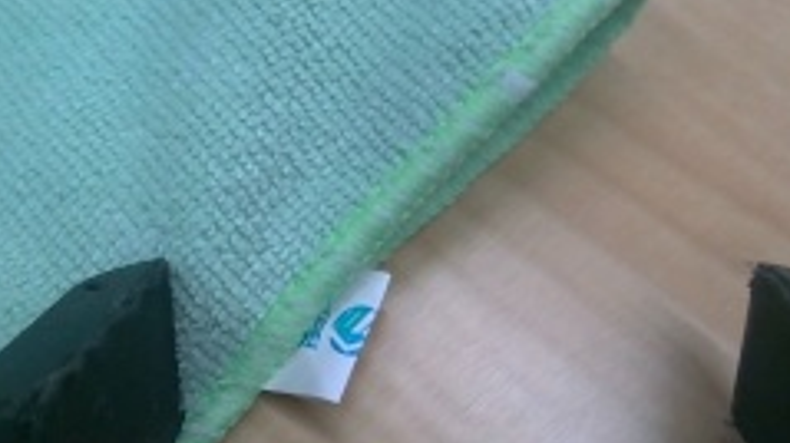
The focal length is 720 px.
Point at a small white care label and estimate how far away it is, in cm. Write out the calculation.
Location: (312, 378)
Edge pixels: (301, 394), (388, 278)
Span in pixels = √((388 − 301)² + (394 − 278)²) = 145 px
True span ≈ 2.1 cm
Distance from the camera = focal length × true span / span in pixels = 720 × 2.1 / 145 = 10.4 cm
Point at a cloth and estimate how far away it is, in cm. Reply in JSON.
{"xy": [199, 67], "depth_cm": 9.9}
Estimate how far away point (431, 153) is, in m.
0.092
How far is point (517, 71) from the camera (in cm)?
9.1
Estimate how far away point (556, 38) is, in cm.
9.1
